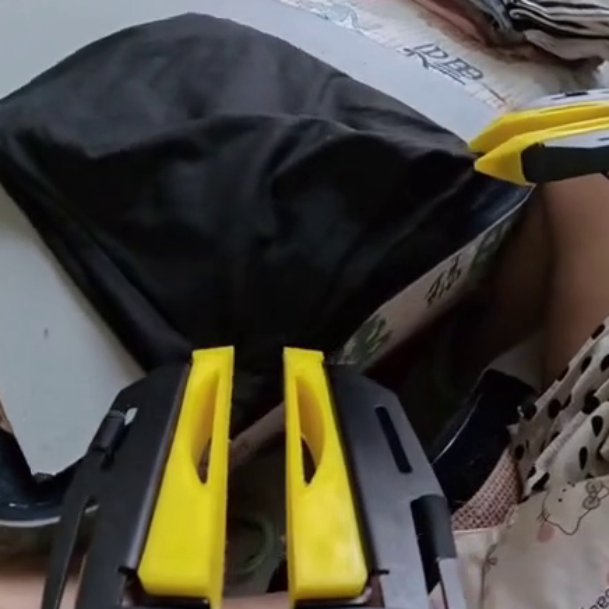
The picture puts the surface at x=268, y=35 at a depth of 47.4 centimetres.
Looking through the camera, the surface at x=338, y=70 is about 47.2 centimetres away.
Relative to the camera, the surface at x=277, y=67 sits at a depth of 43.8 centimetres.
Measured from the camera, the surface at x=464, y=55 is 65.5 centimetres away.
The surface at x=176, y=337 is at a depth of 27.8 centimetres.
